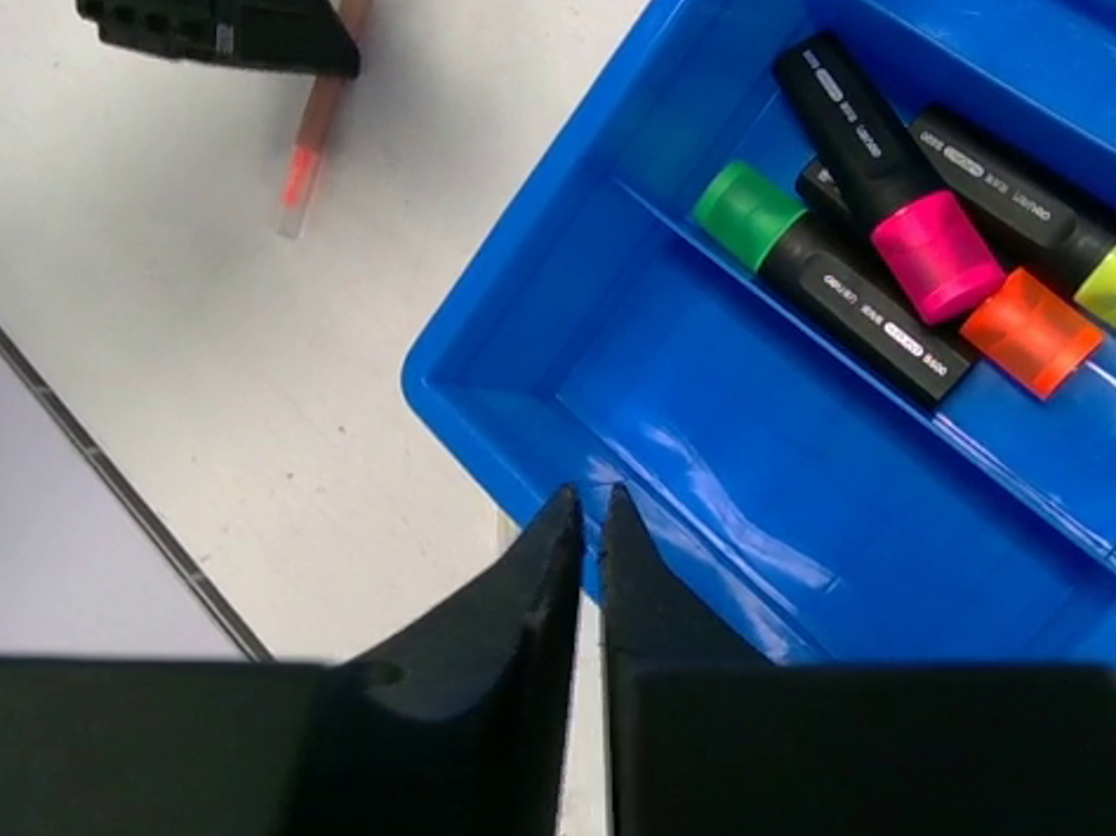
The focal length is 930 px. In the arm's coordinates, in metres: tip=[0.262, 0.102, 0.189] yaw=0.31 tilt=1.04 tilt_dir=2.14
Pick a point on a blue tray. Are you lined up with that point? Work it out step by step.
Blue tray: pixel (853, 523)
Going straight down, the gripper lands at: (821, 502)
Offset right in the picture ≈ 0.010 m
Offset up in the picture ≈ -0.007 m
Picture right, in the arm's axes = (cos(yaw), sin(yaw)) = (cos(0.31), sin(0.31)) = (0.952, 0.305)
Picture up, in the arm's axes = (-sin(yaw), cos(yaw)) = (-0.305, 0.952)
Move = offset right · picture right + offset up · picture up = 0.010 · (0.952, 0.305) + (-0.007) · (-0.305, 0.952) = (0.012, -0.004) m
Target = tip + move = (0.262, 0.102) + (0.012, -0.004) = (0.274, 0.098) m
Length of the move = √(0.012² + (-0.004)²) = 0.013 m
Lined up (within 0.02 m)? 0.013 < 0.02, so yes
